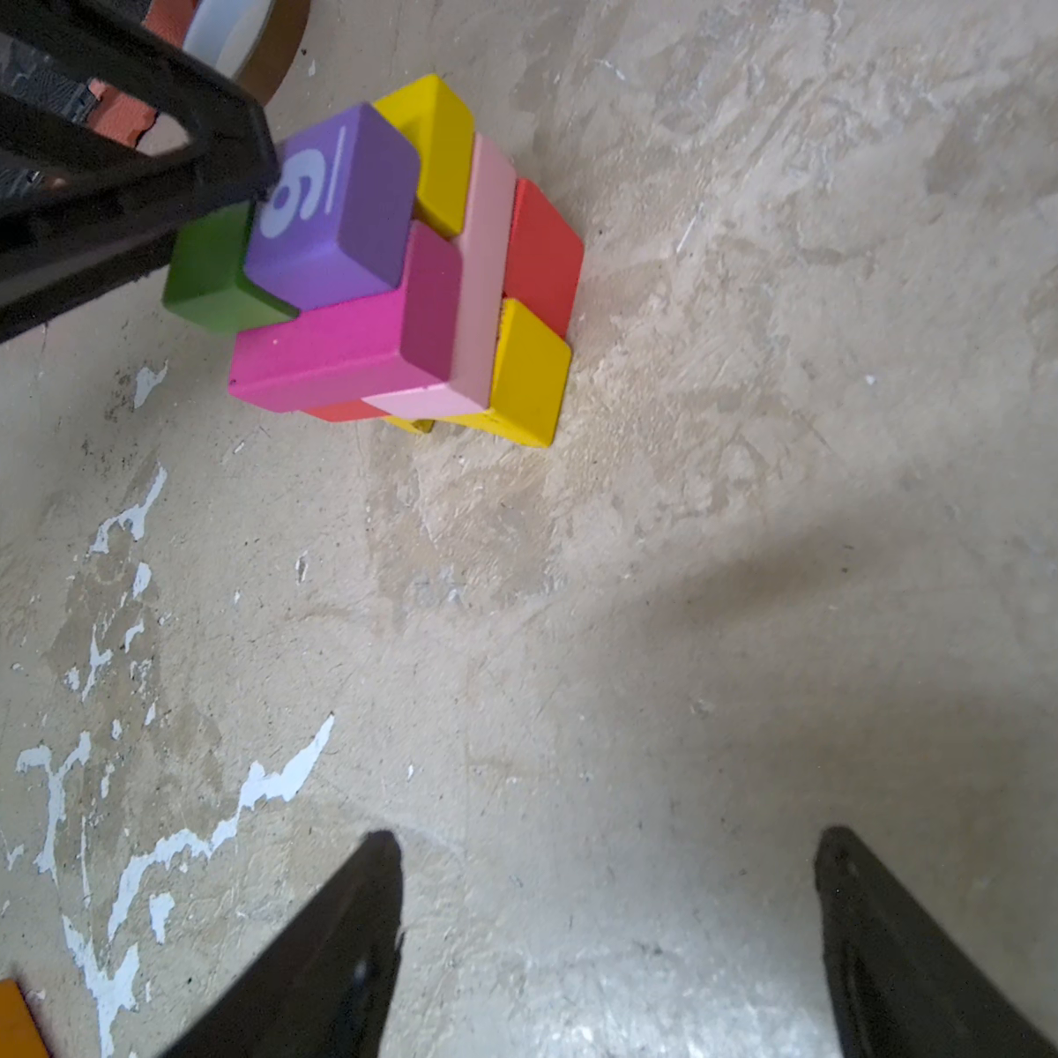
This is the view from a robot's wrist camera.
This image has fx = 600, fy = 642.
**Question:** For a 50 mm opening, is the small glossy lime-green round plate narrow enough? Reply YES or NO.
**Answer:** I can't tell, because I don't see any small glossy lime-green round plate.

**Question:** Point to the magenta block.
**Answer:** (346, 349)

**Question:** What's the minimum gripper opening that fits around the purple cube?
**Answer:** I'd put it at 28 mm.

